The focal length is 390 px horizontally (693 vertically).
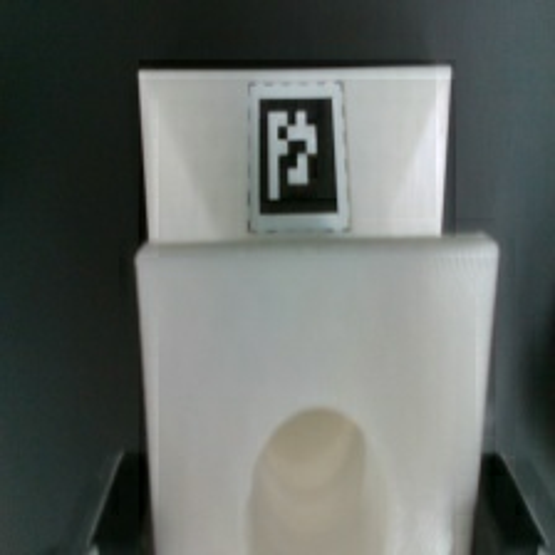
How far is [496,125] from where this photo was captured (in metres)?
0.123

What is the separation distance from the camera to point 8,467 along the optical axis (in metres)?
0.134

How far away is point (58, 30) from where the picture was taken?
11.3cm

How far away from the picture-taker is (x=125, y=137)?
118 millimetres

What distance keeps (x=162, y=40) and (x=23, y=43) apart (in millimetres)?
40

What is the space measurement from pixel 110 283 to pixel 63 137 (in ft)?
0.092

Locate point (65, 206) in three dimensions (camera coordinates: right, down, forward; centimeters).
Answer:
(-6.6, -1.1, 12.1)

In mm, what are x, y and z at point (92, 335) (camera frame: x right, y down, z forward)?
(-61, 11, 128)

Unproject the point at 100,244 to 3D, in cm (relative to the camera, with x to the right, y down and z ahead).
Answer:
(-5.7, -0.5, 12.3)

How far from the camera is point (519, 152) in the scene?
0.408 ft

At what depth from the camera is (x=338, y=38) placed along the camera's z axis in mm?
116

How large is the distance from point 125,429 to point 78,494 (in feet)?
0.073

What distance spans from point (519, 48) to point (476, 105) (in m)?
0.015

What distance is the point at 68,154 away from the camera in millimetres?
118

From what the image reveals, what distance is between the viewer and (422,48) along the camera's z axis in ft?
0.387

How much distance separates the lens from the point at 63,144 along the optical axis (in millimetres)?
118

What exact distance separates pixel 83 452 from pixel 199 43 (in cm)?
8.7

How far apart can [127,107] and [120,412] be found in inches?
2.25
